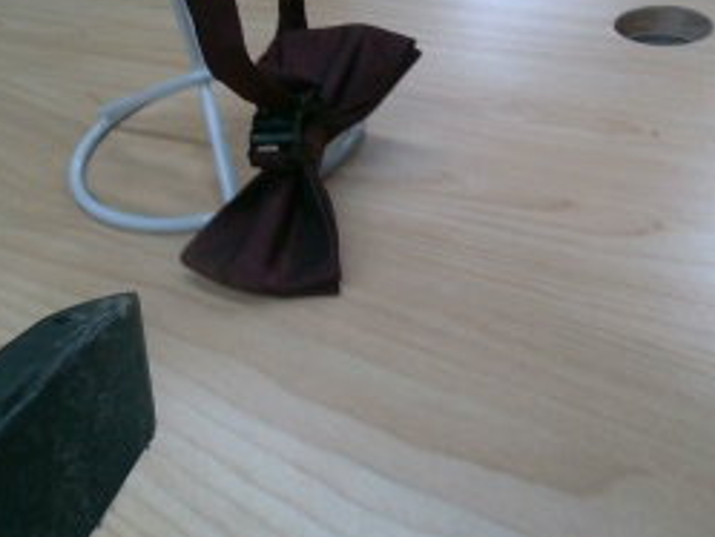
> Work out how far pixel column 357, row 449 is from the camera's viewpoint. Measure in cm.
~16.7 cm
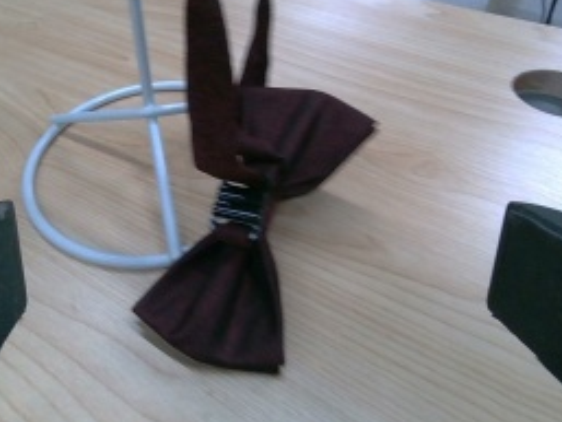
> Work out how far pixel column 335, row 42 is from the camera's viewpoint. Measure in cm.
~32.6 cm
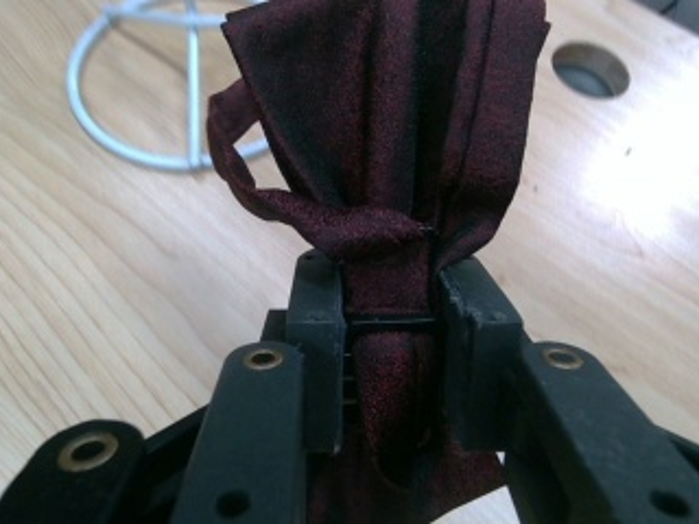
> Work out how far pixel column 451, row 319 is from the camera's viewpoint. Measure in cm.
~8.7 cm
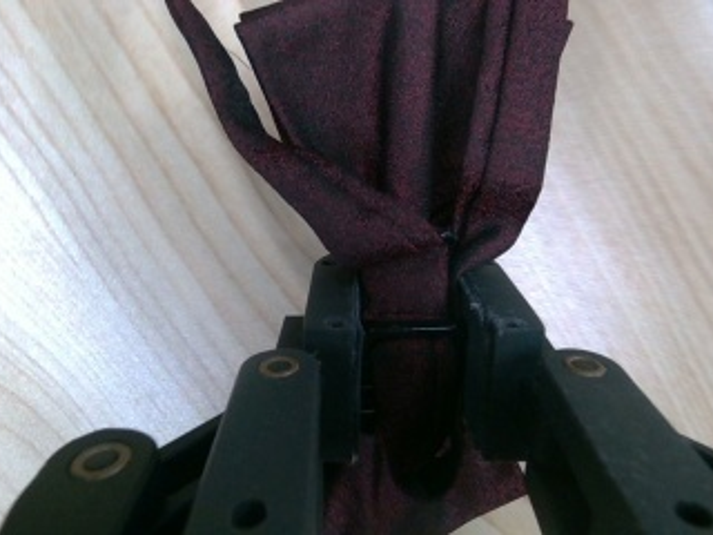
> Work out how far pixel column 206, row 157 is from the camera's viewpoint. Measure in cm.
~11.2 cm
